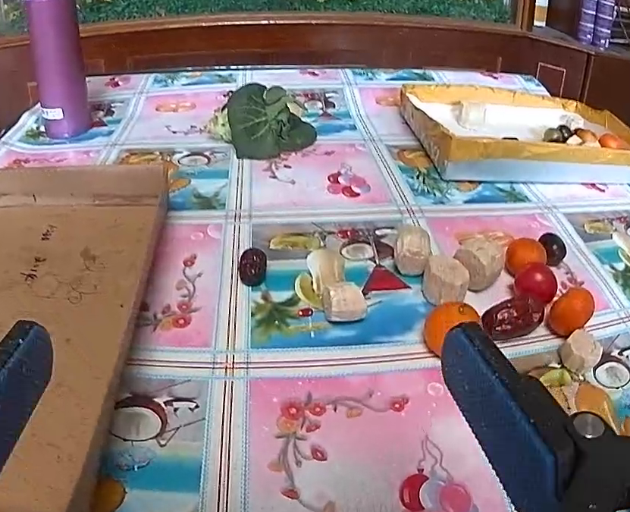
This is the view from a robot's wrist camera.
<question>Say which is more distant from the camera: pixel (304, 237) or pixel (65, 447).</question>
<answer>Pixel (304, 237)</answer>
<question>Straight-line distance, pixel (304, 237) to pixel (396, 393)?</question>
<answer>15.1 centimeters</answer>
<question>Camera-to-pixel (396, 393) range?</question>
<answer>25.3 centimeters</answer>
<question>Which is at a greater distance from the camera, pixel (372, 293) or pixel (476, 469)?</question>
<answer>Pixel (372, 293)</answer>
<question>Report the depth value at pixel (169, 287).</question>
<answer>30.9 centimeters</answer>
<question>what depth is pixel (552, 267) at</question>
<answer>34.5 centimeters</answer>
